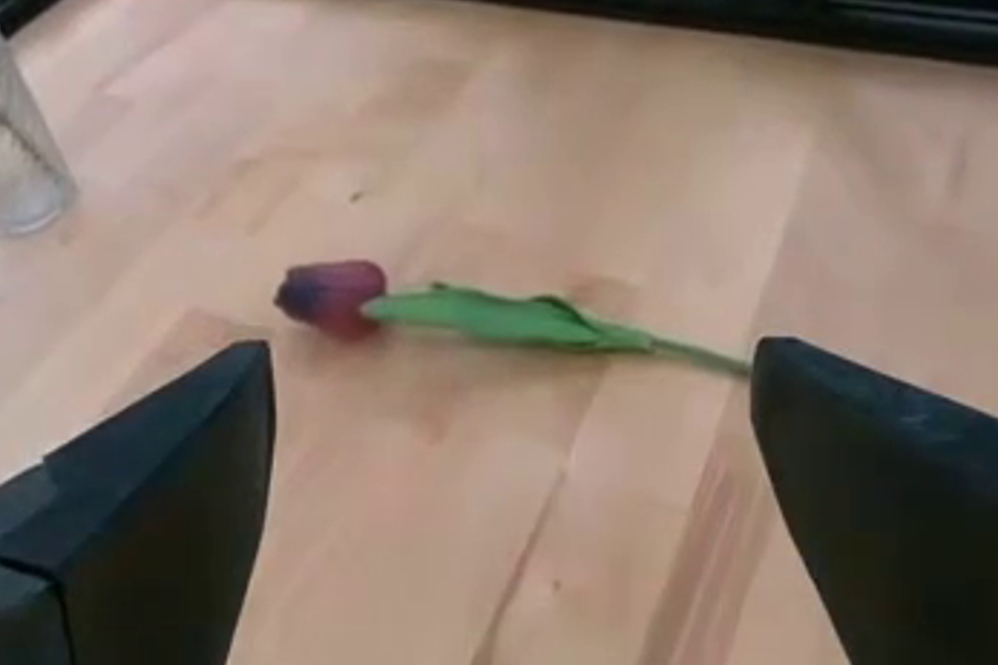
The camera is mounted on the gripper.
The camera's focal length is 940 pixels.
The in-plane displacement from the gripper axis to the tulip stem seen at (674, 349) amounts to 9 cm to the right and 12 cm down.
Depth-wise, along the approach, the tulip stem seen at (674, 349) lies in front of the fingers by 24 cm.
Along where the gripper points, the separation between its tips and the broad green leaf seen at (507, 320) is 24 cm.
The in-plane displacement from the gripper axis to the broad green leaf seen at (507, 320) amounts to 2 cm to the right and 11 cm down.
